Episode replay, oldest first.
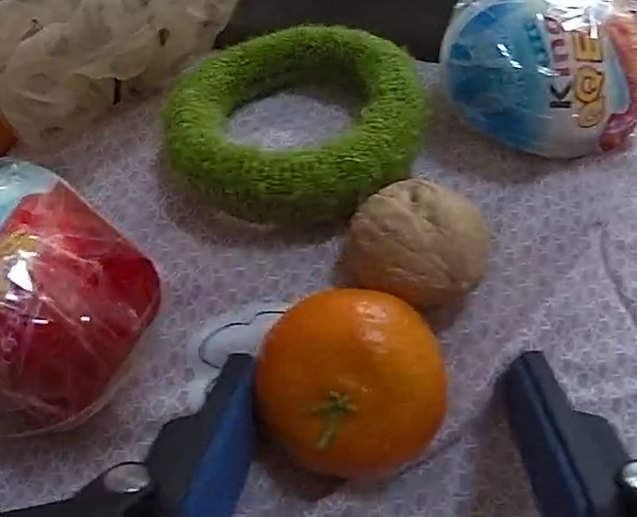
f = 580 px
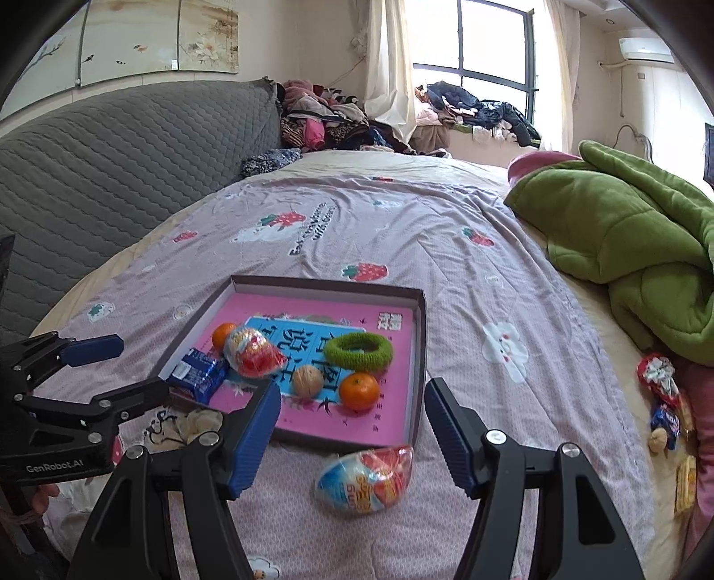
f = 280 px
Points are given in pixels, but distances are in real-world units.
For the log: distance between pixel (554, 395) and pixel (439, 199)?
0.61m
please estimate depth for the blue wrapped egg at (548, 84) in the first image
0.14m
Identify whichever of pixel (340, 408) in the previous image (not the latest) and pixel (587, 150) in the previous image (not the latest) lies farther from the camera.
Pixel (587, 150) in the previous image (not the latest)
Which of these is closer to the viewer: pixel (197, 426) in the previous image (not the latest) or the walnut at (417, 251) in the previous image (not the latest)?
Pixel (197, 426) in the previous image (not the latest)
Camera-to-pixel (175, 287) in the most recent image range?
0.43m
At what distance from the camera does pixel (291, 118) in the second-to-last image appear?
0.17m
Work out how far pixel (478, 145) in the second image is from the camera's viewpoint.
2.13m
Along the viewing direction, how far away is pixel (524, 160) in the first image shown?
0.16m
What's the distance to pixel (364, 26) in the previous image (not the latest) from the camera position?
0.19m
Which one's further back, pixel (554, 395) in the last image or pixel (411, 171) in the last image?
Pixel (411, 171) in the last image
